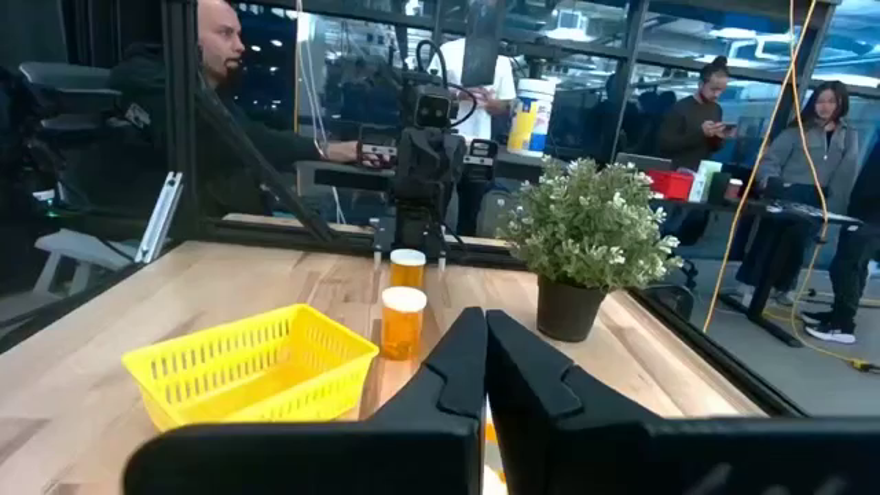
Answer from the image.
> Relative to the white cap near (404, 300), is a rightward gripper move in the camera view a move toward or away from it?
Away from
> Which way, left or right, would I slide the gripper in a photo edit to move it away from the white cap near (404, 300)?
Right
> If the basket near (272, 366) were shoved to the right across the picture, would it head toward the middle or the edge?
The middle
